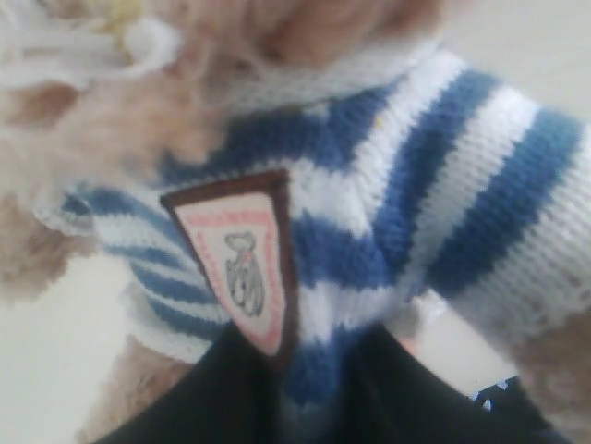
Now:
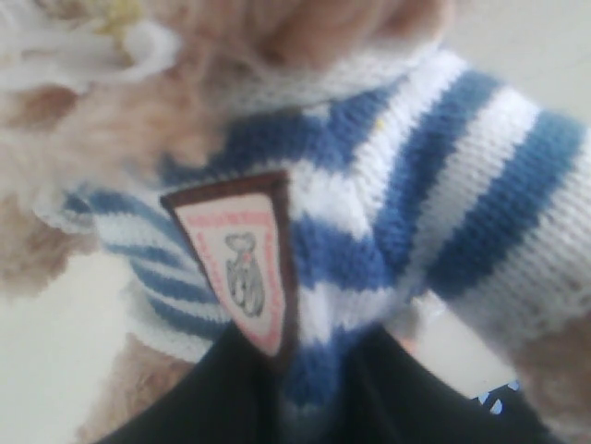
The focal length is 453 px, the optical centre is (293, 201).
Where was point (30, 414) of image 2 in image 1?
[22, 411]
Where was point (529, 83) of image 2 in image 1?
[536, 92]
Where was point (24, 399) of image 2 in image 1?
[17, 395]
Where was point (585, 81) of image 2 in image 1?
[590, 92]
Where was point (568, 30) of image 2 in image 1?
[575, 41]
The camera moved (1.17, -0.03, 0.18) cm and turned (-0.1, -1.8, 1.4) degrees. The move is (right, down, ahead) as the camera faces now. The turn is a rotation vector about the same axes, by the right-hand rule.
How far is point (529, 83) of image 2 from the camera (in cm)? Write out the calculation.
In image 1: (536, 92)
Lens distortion: small
Without the rotation = (536, 92) rotated by (0.1, 1.8, -1.4) degrees = (552, 83)
Shift in x = 552 - 529 = 23 px
Pixels from centre = 552 - 293 = 259 px
Depth = (focal length × move right - pixels from centre × move ahead) / shift = (453 × 1.17 - 259 × 0.18) / 23 = (530.01 - 46.62) / 23 = 483.39 / 23 = 21.0 cm
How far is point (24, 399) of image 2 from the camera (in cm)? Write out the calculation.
In image 1: (17, 395)
Lens distortion: small
Without the rotation = (17, 395) rotated by (0.1, 1.8, -1.4) degrees = (41, 397)
Shift in x = 41 - 24 = 17 px
Pixels from centre = 41 - 293 = -252 px
Depth = (focal length × move right - pixels from centre × move ahead) / shift = (453 × 1.17 - (-252) × 0.18) / 17 = (530.01 - (-45.36)) / 17 = 575.37 / 17 = 33.8 cm
